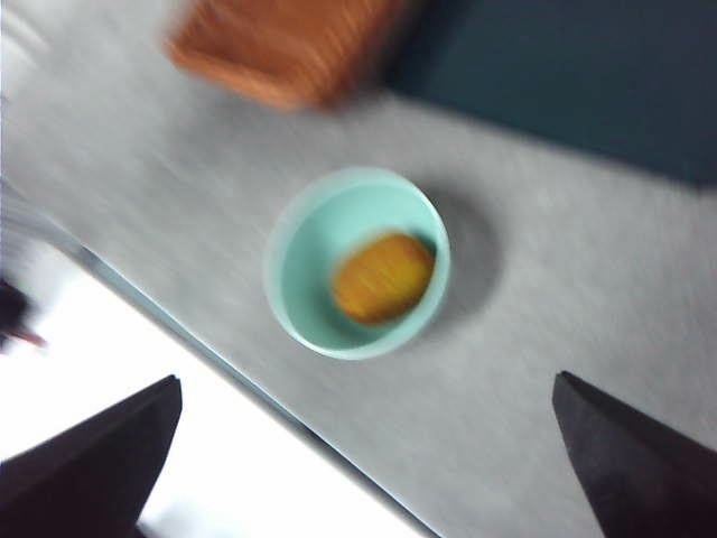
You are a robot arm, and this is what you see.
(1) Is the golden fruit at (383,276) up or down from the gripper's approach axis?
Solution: Go down.
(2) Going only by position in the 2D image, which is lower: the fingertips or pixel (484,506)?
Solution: In the 2D image, pixel (484,506) appears lower than the fingertips.
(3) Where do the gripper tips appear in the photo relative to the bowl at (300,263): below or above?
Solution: In the photo, the gripper tips are below the bowl at (300,263).
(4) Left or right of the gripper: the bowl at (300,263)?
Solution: Left, I think.
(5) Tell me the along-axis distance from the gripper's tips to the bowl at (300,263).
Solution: Around 22 cm forward.
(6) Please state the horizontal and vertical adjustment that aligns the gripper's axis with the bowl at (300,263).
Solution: Go 5 cm left and 5 cm down.
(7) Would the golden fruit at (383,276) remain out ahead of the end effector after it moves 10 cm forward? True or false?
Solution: True.
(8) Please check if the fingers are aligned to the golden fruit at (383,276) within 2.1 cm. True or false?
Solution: False.
